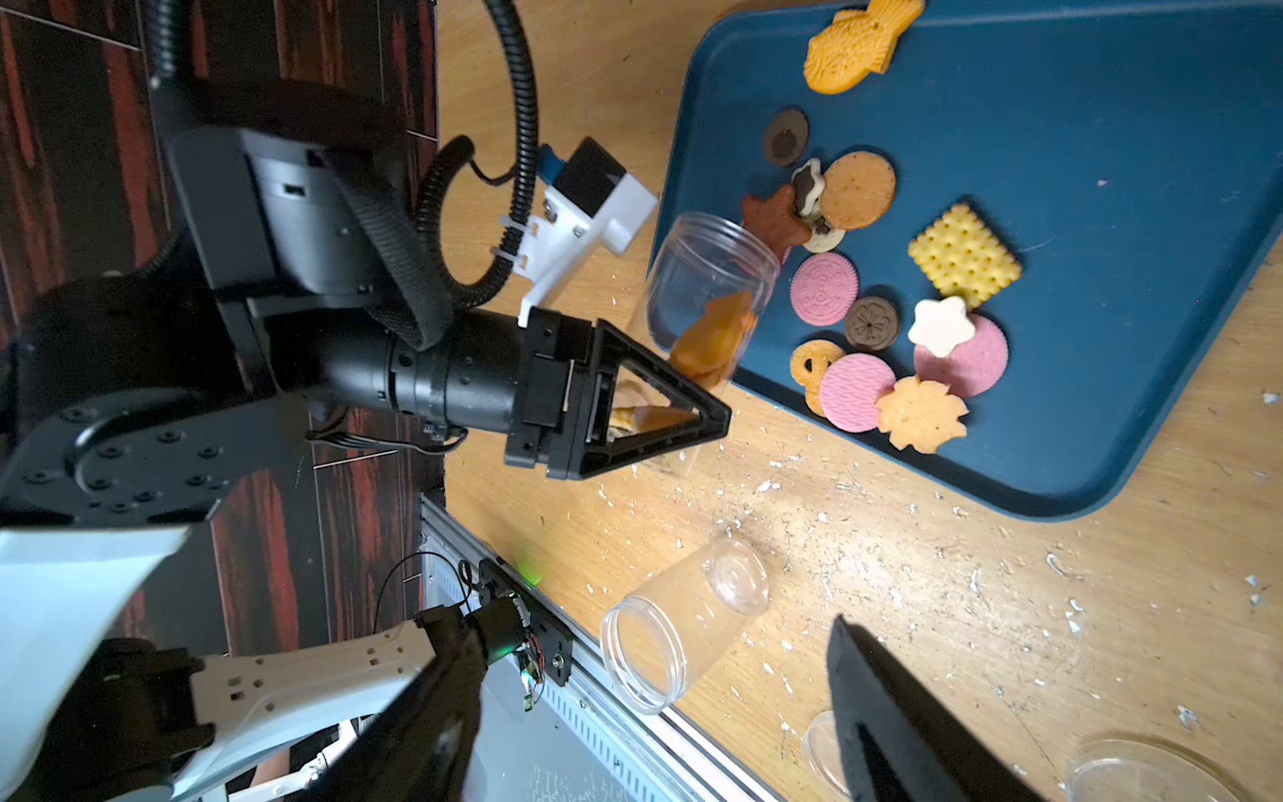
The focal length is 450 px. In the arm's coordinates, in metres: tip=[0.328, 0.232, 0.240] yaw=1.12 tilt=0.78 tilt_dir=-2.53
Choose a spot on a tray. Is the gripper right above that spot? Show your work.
Tray: pixel (1111, 174)
Spot straight below the gripper: (905, 457)
Gap right in the image ~ 0.074 m
Gap up in the image ~ 0.132 m
Image right, in the arm's axes = (cos(yaw), sin(yaw)) = (cos(1.12), sin(1.12)) = (0.436, 0.900)
Image up, in the arm's axes = (-sin(yaw), cos(yaw)) = (-0.900, 0.436)
Move = gap right * image right + gap up * image up = 0.074 * (0.436, 0.900) + 0.132 * (-0.900, 0.436) = (-0.087, 0.124) m
New position = tip + move = (0.328, 0.232) + (-0.087, 0.124) = (0.241, 0.356) m
Length of the move = sqrt((-0.087)**2 + 0.124**2) = 0.151 m
Lined up (within 0.02 m)? 0.151 >= 0.02, so no
